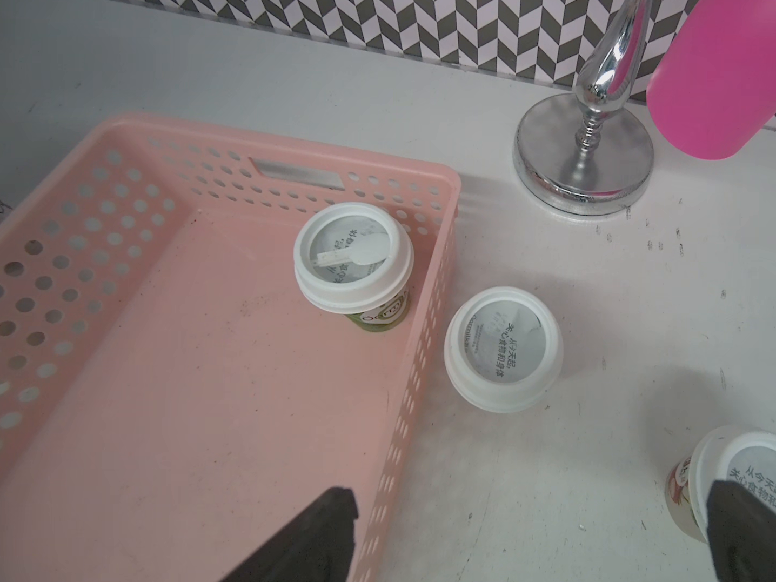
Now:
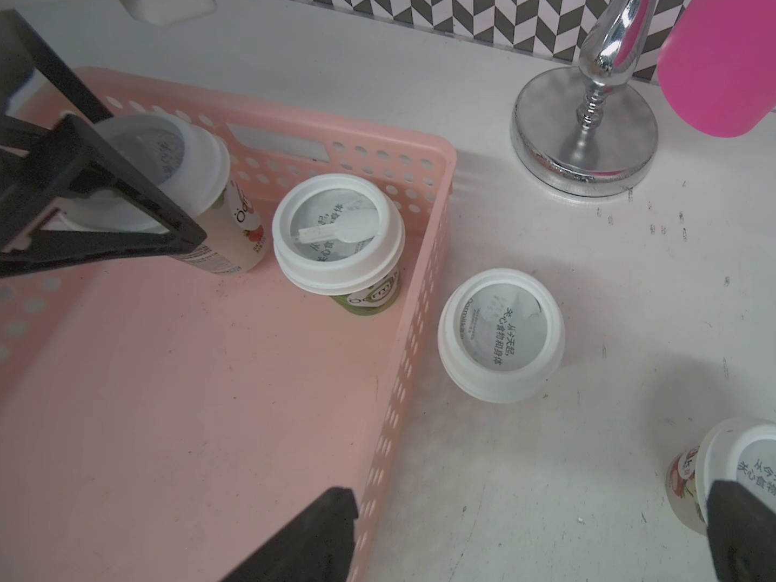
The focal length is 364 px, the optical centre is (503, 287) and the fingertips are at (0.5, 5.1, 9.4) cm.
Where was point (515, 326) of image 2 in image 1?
[516, 340]
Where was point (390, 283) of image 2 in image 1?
[400, 302]
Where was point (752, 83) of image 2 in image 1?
[734, 112]
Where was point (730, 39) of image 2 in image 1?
[711, 71]
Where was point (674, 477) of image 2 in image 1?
[672, 485]
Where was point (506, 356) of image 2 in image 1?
[508, 368]
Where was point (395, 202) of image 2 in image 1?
[405, 226]
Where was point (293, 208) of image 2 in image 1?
[312, 234]
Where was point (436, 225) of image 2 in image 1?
[443, 247]
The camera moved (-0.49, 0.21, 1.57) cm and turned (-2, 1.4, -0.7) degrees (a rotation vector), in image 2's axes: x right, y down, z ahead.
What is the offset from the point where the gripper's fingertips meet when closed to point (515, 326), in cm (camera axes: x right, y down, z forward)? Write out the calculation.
Match in image 1: (516, 340)
Lens distortion: small
Corrected for the turn = (516, 340) rotated by (2, -1.4, 0.7) degrees = (506, 327)
Disparity in x = 506 - 515 = -9 px, too small to triangulate
Depth ≈ 20.5 cm
Right of the camera ≈ 0.7 cm
Down from the camera ≈ 2.0 cm
From the fingertips = (right, down, depth) - fingertips = (0.7, 2.0, 20.5) - (0.5, 5.1, 9.4) = (0.2, -3.1, 11.1) cm
Would the fingertips close on that exact spot? no
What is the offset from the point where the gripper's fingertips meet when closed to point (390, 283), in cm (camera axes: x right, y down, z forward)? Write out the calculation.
Match in image 1: (400, 302)
Lens distortion: small
Corrected for the turn = (400, 302) rotated by (2, -1.4, 0.7) degrees = (390, 288)
Disparity in y = 288 - 283 = 5 px, too small to triangulate
Depth ≈ 24.7 cm
Right of the camera = (x - centre x) * depth / focal length = (390 - 503) * 24.7 / 364 = -7.7 cm
Down from the camera = (y - centre y) * depth / focal length = (283 - 287) * 24.7 / 364 = -0.3 cm
From the fingertips = (right, down, depth) - fingertips = (-7.7, -0.3, 24.7) - (0.5, 5.1, 9.4) = (-8.2, -5.4, 15.3) cm
Would the fingertips close on that exact spot? no
